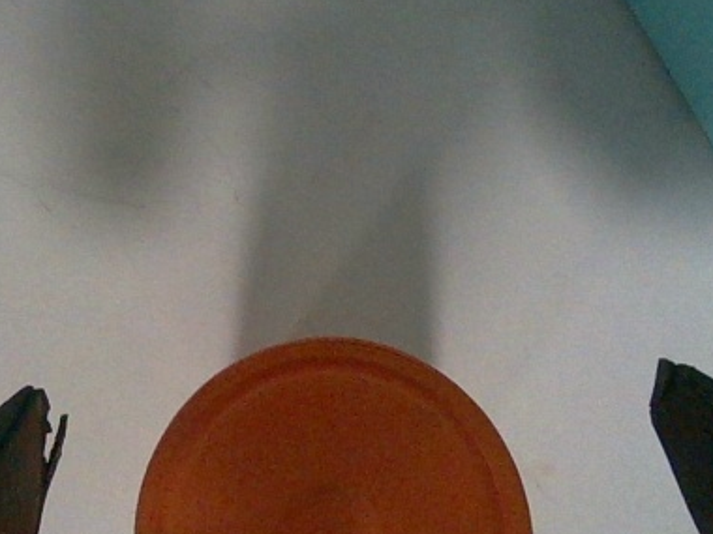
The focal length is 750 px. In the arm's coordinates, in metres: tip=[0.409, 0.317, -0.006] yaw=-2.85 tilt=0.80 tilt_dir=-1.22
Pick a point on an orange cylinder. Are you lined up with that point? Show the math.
Orange cylinder: pixel (336, 510)
Spot straight below the gripper: (318, 393)
Offset right in the image ≈ 0.001 m
Offset up in the image ≈ -0.014 m
Image right, in the arm's axes = (cos(yaw), sin(yaw)) = (cos(-2.85), sin(-2.85)) = (-0.958, -0.287)
Image up, in the arm's axes = (-sin(yaw), cos(yaw)) = (0.287, -0.958)
Move = offset right × image right + offset up × image up = 0.001 × (-0.958, -0.287) + (-0.014) × (0.287, -0.958) = (-0.005, 0.013) m
Goal = tip + move = (0.409, 0.317) + (-0.005, 0.013) = (0.404, 0.330) m
Length of the move = √((-0.005)² + 0.013²) = 0.014 m
Lined up (within 0.02 m)? 0.014 < 0.02, so yes
